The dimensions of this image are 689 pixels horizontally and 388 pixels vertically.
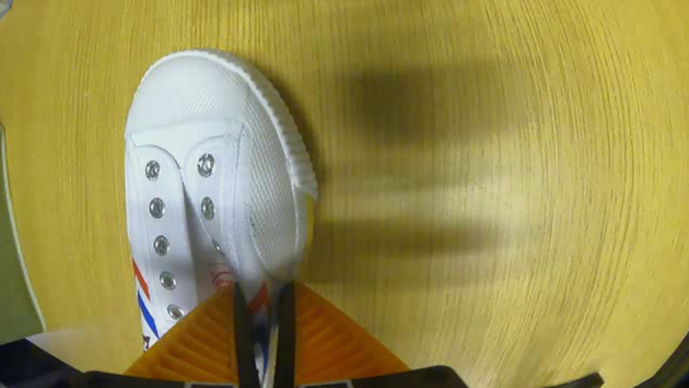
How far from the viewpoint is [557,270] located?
164 millimetres

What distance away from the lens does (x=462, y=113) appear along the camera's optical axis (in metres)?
0.166

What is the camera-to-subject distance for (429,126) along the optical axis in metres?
0.171

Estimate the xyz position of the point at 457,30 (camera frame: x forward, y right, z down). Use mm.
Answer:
(160, 62, -92)

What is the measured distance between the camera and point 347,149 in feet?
0.596

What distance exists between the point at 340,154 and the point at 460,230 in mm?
76

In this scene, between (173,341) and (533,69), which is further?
(533,69)

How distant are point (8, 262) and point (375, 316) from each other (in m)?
0.361

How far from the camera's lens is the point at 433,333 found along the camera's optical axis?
185 millimetres

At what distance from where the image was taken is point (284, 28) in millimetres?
179

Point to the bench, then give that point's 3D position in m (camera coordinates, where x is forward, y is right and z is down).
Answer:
[489,65], at (0.159, 0.076, -0.069)

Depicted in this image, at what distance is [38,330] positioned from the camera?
26.5 cm

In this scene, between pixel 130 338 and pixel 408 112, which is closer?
pixel 408 112

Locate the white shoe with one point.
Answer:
(215, 175)

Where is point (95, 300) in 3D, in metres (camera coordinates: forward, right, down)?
(0.249, -0.209, 0.118)

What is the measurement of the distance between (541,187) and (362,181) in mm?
93

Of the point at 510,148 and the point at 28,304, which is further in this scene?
the point at 28,304

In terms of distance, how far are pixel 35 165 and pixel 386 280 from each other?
0.324m

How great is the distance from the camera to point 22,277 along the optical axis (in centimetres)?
26.1
